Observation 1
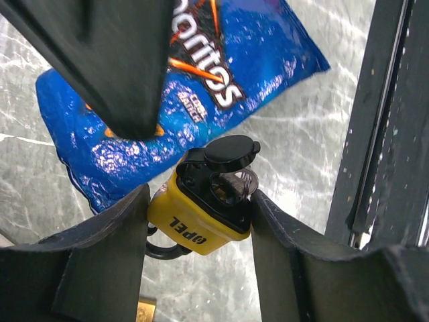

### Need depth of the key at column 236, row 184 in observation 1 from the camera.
Looks like 124 mm.

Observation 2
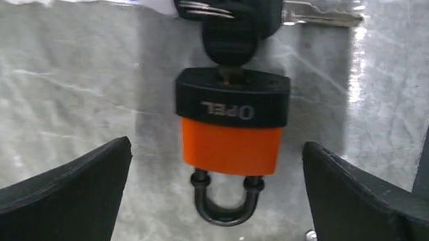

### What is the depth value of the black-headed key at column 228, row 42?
120 mm from the camera.

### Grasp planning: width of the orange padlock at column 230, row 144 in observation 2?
That'd be about 40 mm.

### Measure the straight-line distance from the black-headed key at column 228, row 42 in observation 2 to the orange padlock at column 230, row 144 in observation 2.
Best guess: 40 mm.

